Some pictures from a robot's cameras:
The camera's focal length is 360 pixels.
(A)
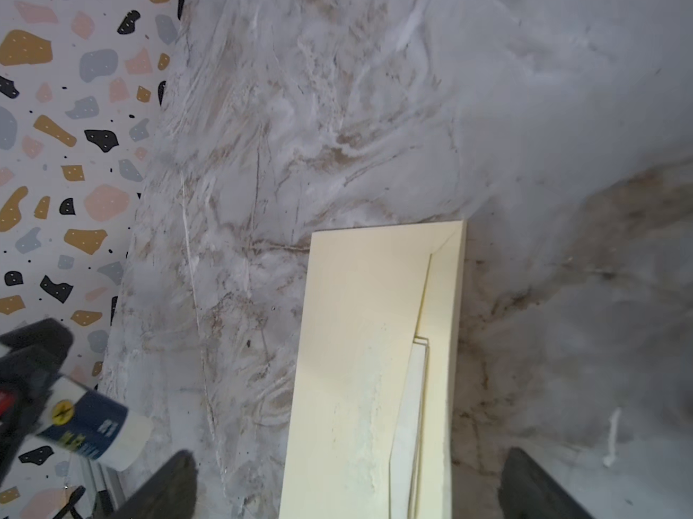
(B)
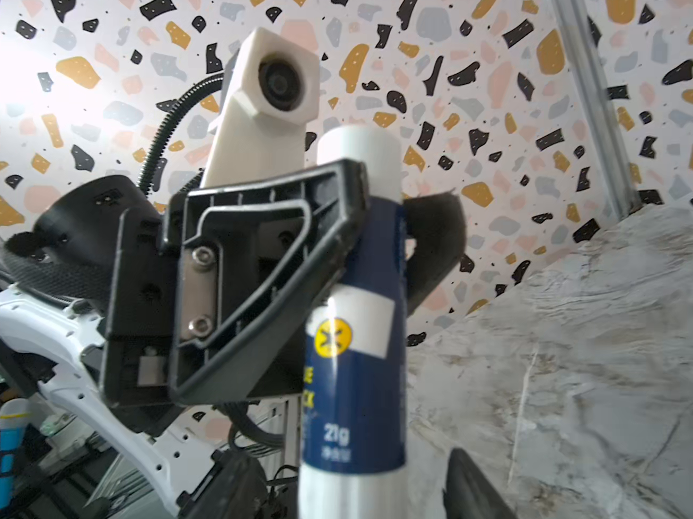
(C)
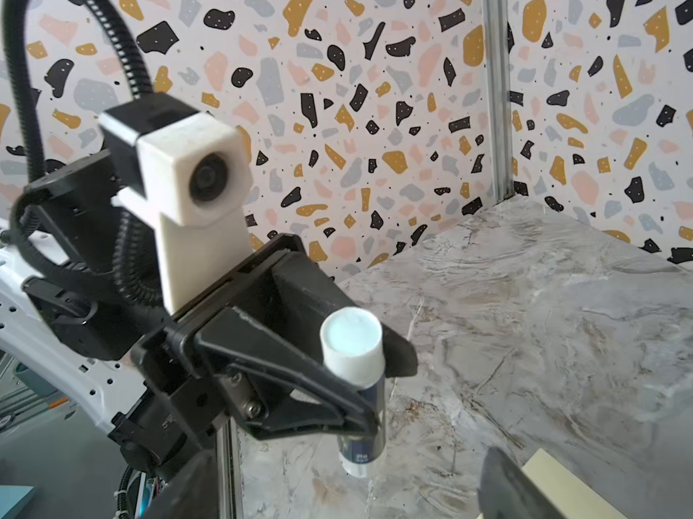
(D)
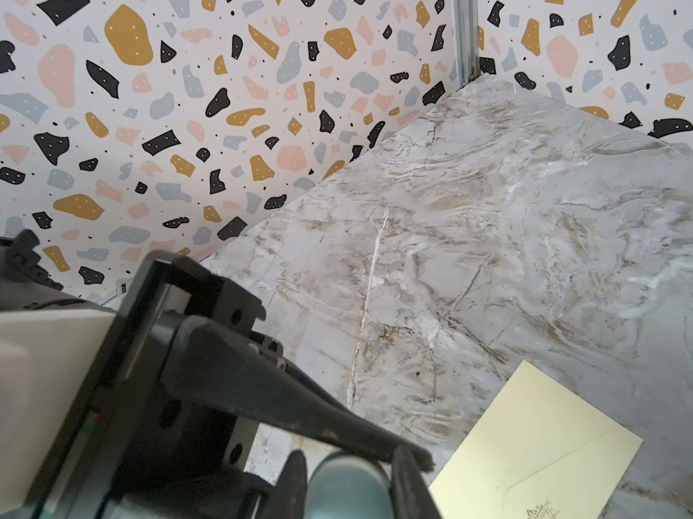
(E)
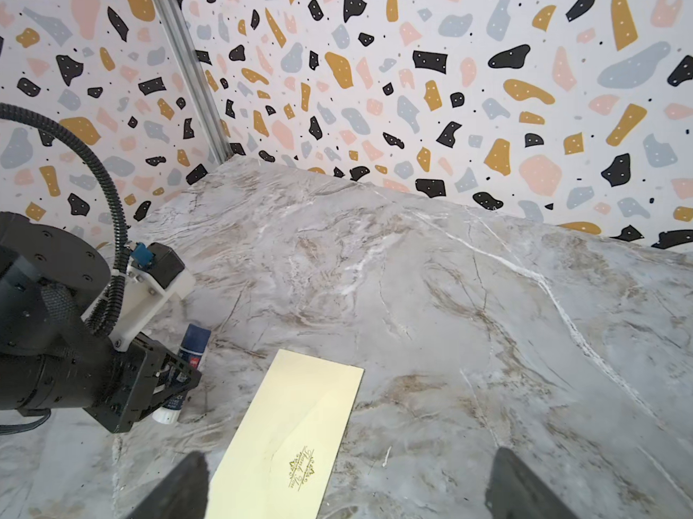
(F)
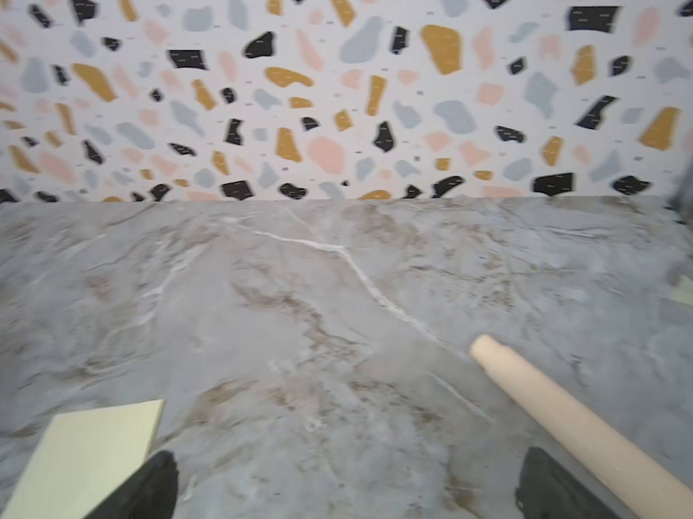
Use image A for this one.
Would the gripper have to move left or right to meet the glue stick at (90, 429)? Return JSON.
{"answer": "left"}
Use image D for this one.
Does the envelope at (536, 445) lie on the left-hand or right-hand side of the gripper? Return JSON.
{"answer": "right"}
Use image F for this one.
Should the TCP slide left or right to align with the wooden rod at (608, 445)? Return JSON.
{"answer": "right"}
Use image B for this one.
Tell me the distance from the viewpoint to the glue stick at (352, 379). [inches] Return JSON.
{"answer_in": 3.1}
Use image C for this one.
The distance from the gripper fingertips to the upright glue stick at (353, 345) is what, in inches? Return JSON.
{"answer_in": 1.6}
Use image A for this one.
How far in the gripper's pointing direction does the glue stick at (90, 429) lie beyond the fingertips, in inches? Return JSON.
{"answer_in": 2.3}
